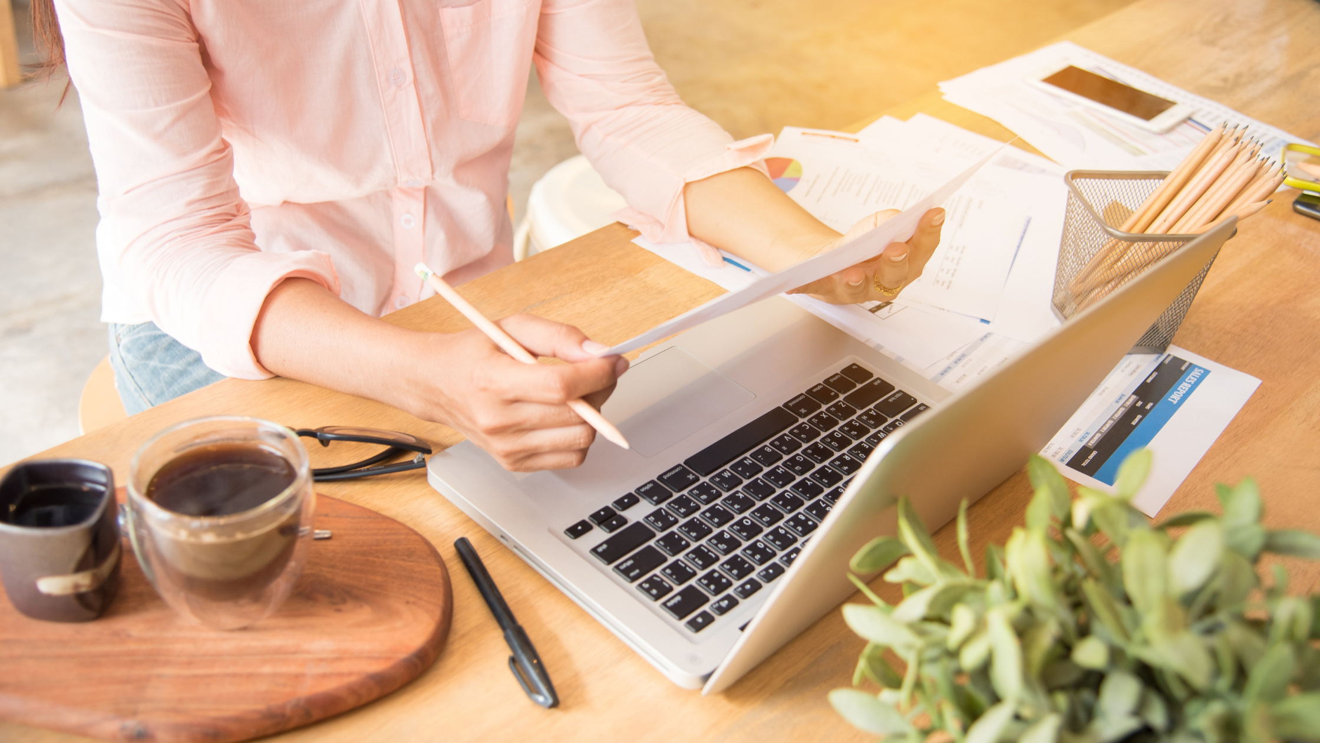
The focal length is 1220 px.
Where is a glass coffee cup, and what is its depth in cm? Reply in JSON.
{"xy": [221, 517], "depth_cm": 50.6}
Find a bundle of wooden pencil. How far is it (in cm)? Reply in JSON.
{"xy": [1184, 209], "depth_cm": 77.2}
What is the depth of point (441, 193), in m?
0.957
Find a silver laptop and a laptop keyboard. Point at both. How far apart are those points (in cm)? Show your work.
Silver laptop: pixel (778, 467), depth ≈ 66.5 cm
Laptop keyboard: pixel (746, 499), depth ≈ 64.0 cm
Gap across the image ≈ 2.4 cm
Depth gap = 66.5 - 64.0 = 2.5 cm
Straight-line distance = √(gap across the image² + depth gap²) = √(2.4² + 2.5²) = 3.5 cm
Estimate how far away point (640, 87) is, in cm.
99.4
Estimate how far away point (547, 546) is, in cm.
60.6
